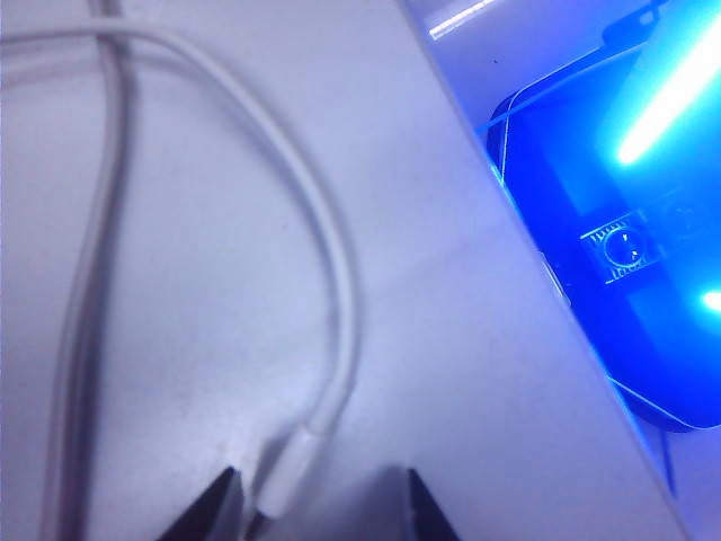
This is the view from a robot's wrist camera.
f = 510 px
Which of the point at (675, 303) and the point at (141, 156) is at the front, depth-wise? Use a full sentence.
Measured from the camera, the closer of the point at (675, 303) and the point at (141, 156) is the point at (141, 156).
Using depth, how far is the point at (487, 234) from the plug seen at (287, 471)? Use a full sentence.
Measured point to point, the point at (487, 234) and the plug seen at (287, 471) are 2.6 in apart.
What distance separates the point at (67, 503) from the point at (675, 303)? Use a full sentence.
From the point at (67, 503) to the point at (675, 303) it is 24.6 in.
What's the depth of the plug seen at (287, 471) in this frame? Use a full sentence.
The photo places the plug seen at (287, 471) at a depth of 4.2 in.
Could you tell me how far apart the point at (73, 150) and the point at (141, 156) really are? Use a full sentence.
The real-world distance between the point at (73, 150) and the point at (141, 156) is approximately 0.7 in.
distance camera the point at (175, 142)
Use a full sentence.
Looking through the camera, the point at (175, 142) is about 4.7 in away.
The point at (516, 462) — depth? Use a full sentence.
The estimated depth of the point at (516, 462) from the camera is 4.2 in.
